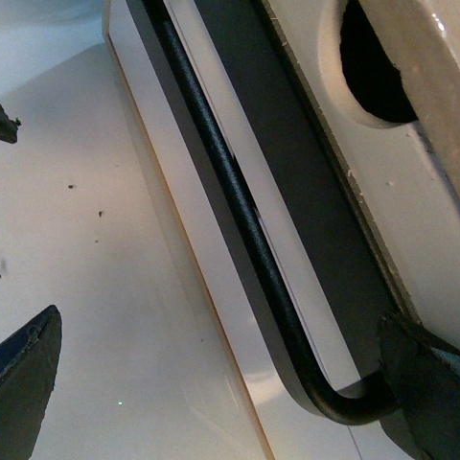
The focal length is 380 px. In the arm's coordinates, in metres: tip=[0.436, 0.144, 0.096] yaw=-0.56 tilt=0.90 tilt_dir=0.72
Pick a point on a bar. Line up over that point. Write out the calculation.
Bar: at (243, 212)
Spot straight below the gripper: (108, 343)
Gap right in the picture ~ 0.006 m
Gap up in the picture ~ 0.028 m
Picture right, in the arm's axes = (cos(yaw), sin(yaw)) = (cos(-0.56), sin(-0.56)) = (0.847, -0.531)
Picture up, in the arm's axes = (-sin(yaw), cos(yaw)) = (0.531, 0.847)
Move = gap right * picture right + gap up * picture up = 0.006 * (0.847, -0.531) + 0.028 * (0.531, 0.847) = (0.020, 0.021) m
Goal = tip + move = (0.436, 0.144) + (0.020, 0.021) = (0.456, 0.165) m
Length of the move = sqrt(0.020**2 + 0.021**2) = 0.029 m
Lined up before the move (within 0.02 m)? 0.029 >= 0.02, so no
